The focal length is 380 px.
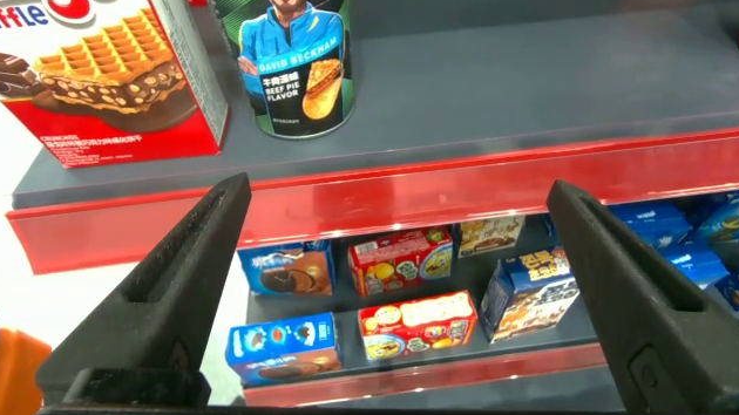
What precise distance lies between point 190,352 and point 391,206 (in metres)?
0.16

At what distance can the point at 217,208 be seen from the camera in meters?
0.10

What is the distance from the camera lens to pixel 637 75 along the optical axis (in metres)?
0.26

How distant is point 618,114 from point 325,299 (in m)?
0.48

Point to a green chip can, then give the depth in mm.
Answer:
[296,61], 200 mm

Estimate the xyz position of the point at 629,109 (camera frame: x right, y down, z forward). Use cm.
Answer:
(16.1, -6.1, 23.7)

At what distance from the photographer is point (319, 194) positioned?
0.733 ft

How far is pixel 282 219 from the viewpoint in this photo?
0.749 feet

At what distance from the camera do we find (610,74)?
264 mm

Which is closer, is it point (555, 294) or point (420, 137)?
point (420, 137)

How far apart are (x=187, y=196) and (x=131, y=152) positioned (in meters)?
0.04

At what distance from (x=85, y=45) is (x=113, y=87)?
0.072ft

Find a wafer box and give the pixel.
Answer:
(104, 73)

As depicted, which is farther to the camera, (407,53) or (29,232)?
(407,53)

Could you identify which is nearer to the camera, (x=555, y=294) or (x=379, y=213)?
(x=379, y=213)

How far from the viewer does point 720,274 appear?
476mm

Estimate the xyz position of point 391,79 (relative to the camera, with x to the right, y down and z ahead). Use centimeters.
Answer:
(1.5, -9.1, 27.2)

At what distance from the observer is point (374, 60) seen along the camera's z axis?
0.29m

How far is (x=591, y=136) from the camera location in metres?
0.23
